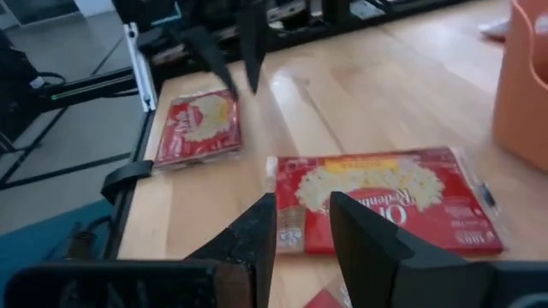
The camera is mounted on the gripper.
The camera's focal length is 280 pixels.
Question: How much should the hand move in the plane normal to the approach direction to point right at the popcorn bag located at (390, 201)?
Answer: 0.077 m right, 0.053 m down

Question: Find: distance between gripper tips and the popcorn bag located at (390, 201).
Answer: 0.130 m

